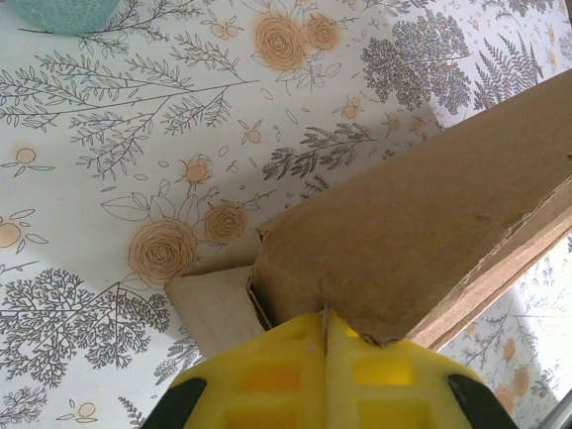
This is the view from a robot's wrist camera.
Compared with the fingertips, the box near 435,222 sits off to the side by 3.0 centimetres right.
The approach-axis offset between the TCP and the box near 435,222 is 2.1 centimetres.
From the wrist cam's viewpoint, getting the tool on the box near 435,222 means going up.
